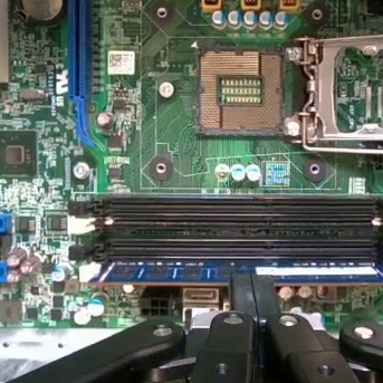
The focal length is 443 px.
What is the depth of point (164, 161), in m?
0.216
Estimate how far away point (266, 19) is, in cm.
21.1
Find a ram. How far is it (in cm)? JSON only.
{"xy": [330, 270], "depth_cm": 19.9}
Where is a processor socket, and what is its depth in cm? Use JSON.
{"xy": [241, 90], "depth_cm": 21.4}
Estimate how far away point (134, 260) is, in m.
0.211
